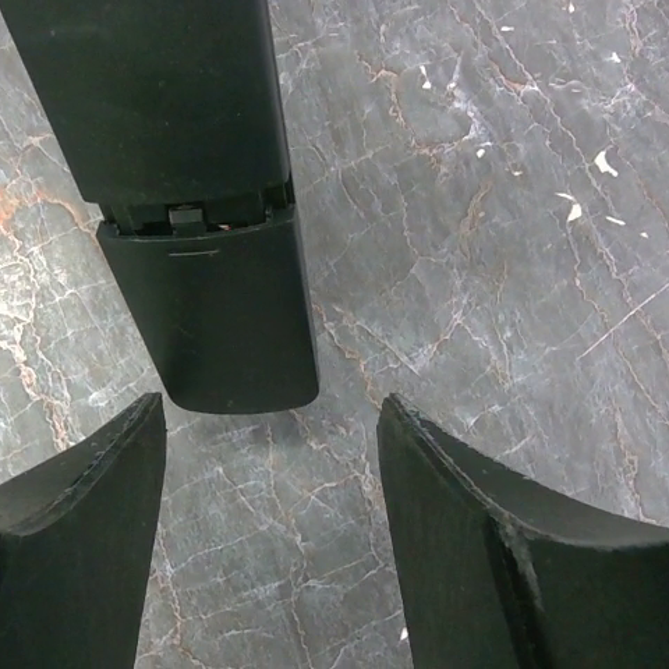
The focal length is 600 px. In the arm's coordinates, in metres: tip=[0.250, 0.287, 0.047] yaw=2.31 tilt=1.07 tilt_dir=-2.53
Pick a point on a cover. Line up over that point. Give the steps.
Cover: at (227, 315)
Where the gripper would land: (272, 404)
Offset right in the image ≈ -0.015 m
Offset up in the image ≈ 0.016 m
Image right, in the arm's axes = (cos(yaw), sin(yaw)) = (cos(2.31), sin(2.31)) = (-0.674, 0.739)
Image up, in the arm's axes = (-sin(yaw), cos(yaw)) = (-0.739, -0.674)
Move = offset right × image right + offset up × image up = -0.015 × (-0.674, 0.739) + 0.016 × (-0.739, -0.674) = (-0.002, -0.022) m
New position = tip + move = (0.250, 0.287) + (-0.002, -0.022) = (0.248, 0.265) m
Length of the move = √((-0.002)² + (-0.022)²) = 0.022 m
Lined up before moving (within 0.02 m)? 0.022 ≥ 0.02, so no
